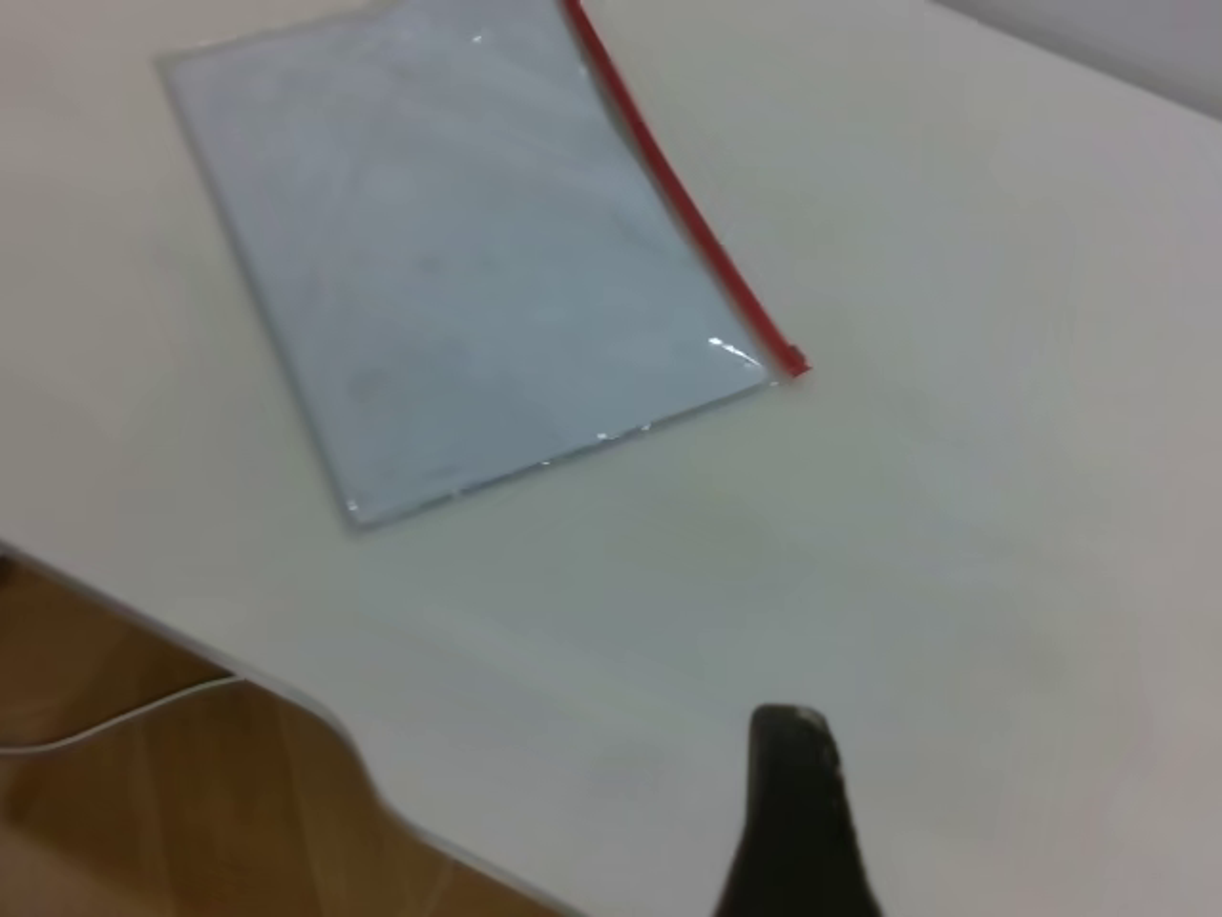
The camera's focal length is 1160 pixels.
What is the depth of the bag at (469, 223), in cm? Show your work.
True size ≈ 23.3 cm
Edge pixels: (262, 310), (657, 145)
Apparent size = √((657 - 262)² + (310 - 145)²) = 428 px
Distance from the camera = focal length × true size / apparent size = 1160 × 23.3 / 428 = 63.1 cm
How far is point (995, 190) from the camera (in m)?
0.660
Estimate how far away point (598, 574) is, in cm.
51.3
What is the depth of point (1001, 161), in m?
0.671
